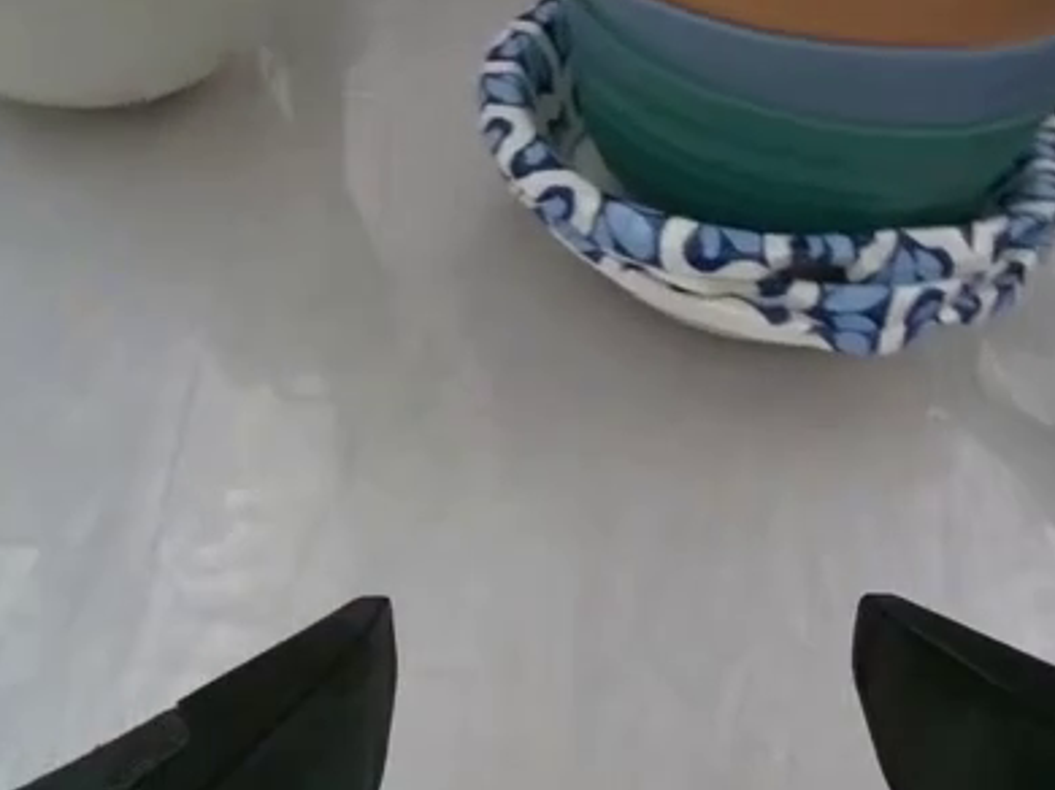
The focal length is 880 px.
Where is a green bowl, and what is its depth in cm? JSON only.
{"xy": [731, 163], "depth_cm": 23.5}
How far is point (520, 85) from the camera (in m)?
0.272
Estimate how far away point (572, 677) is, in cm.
22.0
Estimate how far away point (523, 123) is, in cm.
25.5
